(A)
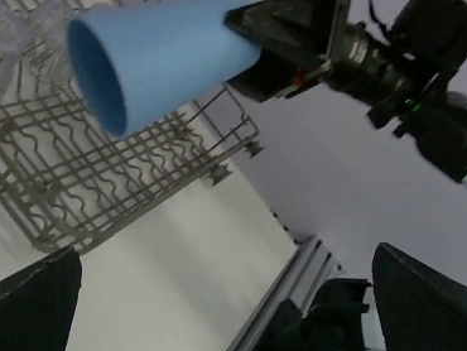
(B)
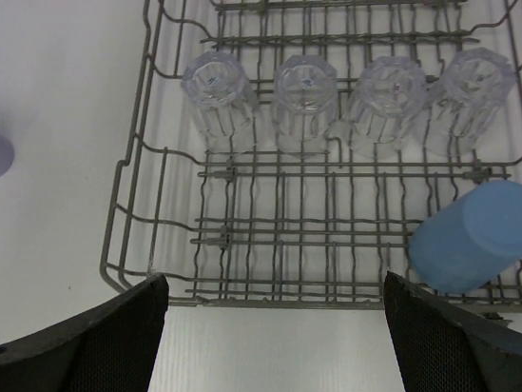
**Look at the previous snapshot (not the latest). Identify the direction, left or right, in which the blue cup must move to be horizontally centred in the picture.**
right

